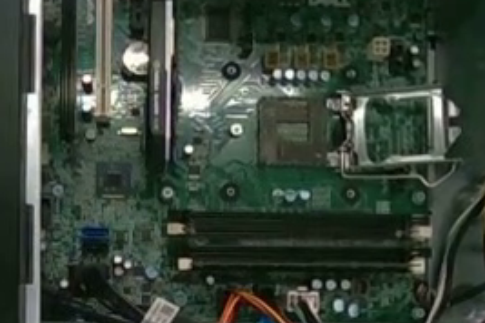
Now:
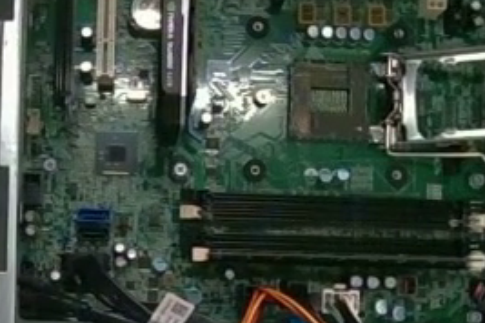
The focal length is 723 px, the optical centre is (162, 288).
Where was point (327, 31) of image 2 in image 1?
[290, 73]
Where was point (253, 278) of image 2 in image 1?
[230, 283]
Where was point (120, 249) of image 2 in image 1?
[118, 260]
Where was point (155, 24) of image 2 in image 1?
[144, 71]
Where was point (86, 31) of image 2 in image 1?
[86, 78]
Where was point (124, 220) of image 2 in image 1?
[120, 236]
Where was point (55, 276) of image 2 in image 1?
[64, 284]
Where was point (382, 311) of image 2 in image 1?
[339, 309]
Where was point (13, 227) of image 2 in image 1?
[38, 252]
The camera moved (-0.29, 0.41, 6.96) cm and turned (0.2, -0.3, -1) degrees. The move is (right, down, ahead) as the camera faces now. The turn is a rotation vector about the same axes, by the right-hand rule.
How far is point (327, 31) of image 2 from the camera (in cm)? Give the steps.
Same point in image 1: (290, 73)
Lens distortion: small
Without the rotation = (290, 73) rotated by (-0.2, 0.3, 1) degrees = (297, 78)
Disparity in y = 78 − 31 = 47 px
Pixels from centre = 78 − 288 = -210 px
Depth = (focal length × move down − pixels from centre × move ahead) ÷ disparity = (723 × 0.41 − (-210) × 6.96) ÷ 47 = (296.43 − (-1461.6)) ÷ 47 = 1758.03 ÷ 47 = 37.4 cm
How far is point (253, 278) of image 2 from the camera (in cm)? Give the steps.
Same point in image 1: (230, 283)
Lens distortion: small
Without the rotation = (230, 283) rotated by (-0.2, 0.3, 1) degrees = (234, 287)
Disparity in x = 234 − 253 = -19 px
Pixels from centre = 234 − 162 = 72 px
Depth = (focal length × move right − pixels from centre × move ahead) ÷ disparity = (723 × (-0.29) − 72 × 6.96) ÷ (-19) = (-209.67 − 501.12) ÷ (-19) = -710.79 ÷ (-19) = 37.4 cm
